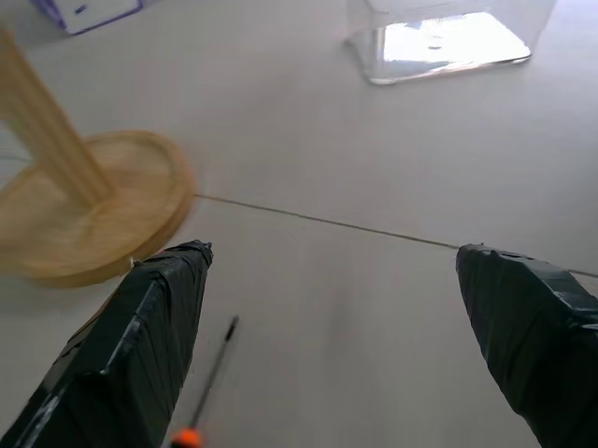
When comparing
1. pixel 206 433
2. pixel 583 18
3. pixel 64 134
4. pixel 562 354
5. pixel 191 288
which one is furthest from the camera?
pixel 583 18

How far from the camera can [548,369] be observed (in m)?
0.064

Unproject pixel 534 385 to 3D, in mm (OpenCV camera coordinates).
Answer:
(44, 30, 67)

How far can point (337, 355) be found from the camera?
0.164 metres

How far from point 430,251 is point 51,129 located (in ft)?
0.672

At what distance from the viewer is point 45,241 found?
0.220m

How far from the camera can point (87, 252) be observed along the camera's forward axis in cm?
21.3

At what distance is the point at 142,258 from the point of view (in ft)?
0.704

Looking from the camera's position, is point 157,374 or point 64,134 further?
point 64,134

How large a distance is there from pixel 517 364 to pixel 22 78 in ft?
0.698

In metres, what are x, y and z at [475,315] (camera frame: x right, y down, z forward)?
(0.044, 0.023, 0.089)

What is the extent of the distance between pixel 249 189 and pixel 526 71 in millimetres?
248

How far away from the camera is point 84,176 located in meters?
0.206

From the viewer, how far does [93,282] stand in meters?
0.213

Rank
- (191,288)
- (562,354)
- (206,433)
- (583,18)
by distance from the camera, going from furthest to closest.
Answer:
(583,18), (206,433), (191,288), (562,354)

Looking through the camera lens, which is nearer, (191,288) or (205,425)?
(191,288)

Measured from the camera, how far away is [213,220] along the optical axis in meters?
0.234

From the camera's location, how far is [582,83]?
0.923 ft

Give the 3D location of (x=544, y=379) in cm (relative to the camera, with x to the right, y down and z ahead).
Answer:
(4.5, 2.8, 6.5)

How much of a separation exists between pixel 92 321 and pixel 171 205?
0.170 metres

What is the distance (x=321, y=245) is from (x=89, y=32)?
440mm

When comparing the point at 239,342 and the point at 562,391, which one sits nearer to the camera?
the point at 562,391

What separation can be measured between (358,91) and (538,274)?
26.8cm
